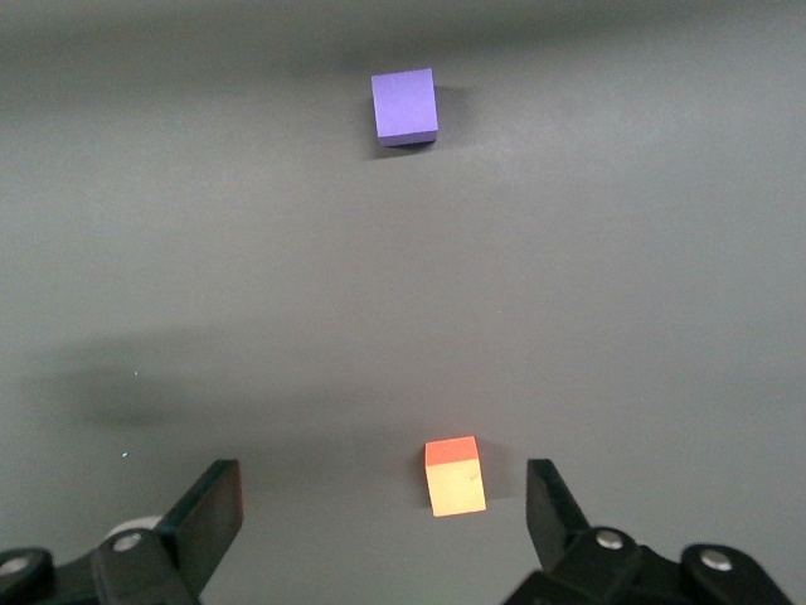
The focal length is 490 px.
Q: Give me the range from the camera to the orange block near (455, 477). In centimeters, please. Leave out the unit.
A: 54.9
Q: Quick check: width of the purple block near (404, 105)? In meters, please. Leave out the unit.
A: 0.062
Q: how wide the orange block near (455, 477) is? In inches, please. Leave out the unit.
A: 2.5
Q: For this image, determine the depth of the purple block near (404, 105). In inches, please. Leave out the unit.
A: 19.2
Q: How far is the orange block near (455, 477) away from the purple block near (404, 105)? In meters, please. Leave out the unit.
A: 0.403
